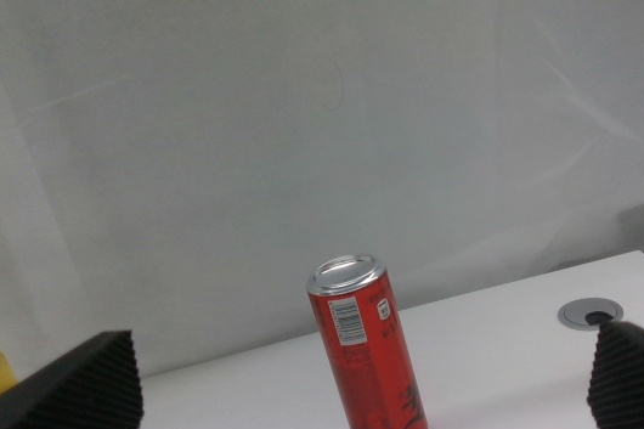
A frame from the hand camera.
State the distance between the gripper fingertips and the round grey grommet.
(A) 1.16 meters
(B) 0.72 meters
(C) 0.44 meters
C

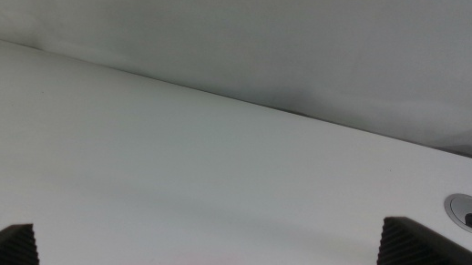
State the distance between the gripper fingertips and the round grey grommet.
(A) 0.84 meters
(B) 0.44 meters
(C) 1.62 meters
B

